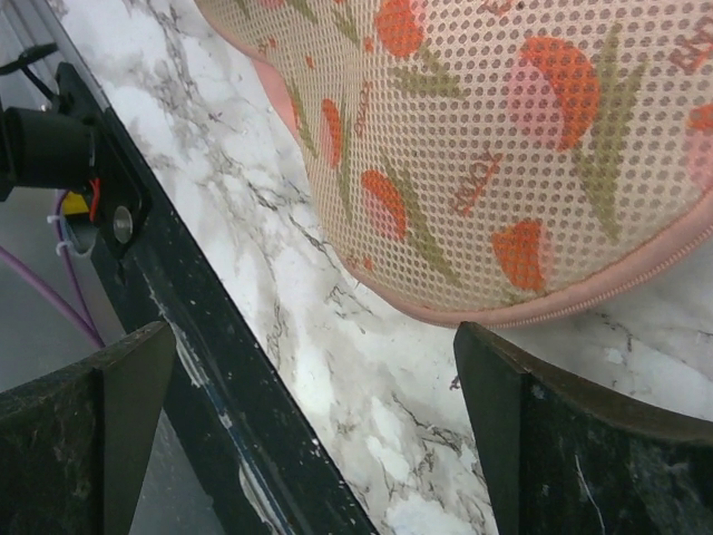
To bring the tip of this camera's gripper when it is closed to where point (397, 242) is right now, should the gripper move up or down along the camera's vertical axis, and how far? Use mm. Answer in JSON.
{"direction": "up", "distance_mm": 28}

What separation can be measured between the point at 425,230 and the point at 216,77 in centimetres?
20.9

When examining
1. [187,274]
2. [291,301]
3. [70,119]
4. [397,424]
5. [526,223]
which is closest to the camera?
[526,223]

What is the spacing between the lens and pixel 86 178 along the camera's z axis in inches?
15.50

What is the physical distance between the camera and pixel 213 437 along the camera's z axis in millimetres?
327

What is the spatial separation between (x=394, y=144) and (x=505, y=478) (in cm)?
10.5

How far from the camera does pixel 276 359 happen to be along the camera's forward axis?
0.28 metres

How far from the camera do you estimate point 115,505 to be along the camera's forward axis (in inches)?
4.09

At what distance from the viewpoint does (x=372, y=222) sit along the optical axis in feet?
0.58

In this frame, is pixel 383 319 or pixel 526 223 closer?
pixel 526 223

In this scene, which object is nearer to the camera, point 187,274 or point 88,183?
point 187,274

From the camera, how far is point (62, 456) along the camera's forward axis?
0.275 ft

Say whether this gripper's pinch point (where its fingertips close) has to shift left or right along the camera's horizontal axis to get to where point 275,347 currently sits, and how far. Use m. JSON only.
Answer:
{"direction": "left", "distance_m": 0.034}

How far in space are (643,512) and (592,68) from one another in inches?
4.05

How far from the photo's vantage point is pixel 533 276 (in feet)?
0.47

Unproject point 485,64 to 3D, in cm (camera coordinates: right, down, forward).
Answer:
(3.6, -5.7, 13.6)

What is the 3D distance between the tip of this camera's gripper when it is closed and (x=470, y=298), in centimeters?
5.3

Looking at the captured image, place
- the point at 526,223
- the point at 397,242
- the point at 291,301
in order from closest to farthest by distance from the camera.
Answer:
1. the point at 526,223
2. the point at 397,242
3. the point at 291,301

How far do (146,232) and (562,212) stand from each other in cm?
32.3

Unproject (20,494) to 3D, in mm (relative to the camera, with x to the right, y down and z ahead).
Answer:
(-53, 35, 72)

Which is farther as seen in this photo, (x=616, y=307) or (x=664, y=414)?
(x=616, y=307)

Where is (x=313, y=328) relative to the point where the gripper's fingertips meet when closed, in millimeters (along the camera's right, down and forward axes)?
(-10, 14, 116)

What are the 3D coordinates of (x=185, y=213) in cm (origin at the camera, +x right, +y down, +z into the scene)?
(-12.1, -3.8, 33.4)

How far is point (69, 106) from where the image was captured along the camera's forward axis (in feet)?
1.38

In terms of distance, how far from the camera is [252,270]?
29.3 centimetres

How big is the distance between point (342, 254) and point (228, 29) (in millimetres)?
136

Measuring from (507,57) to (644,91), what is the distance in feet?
0.11
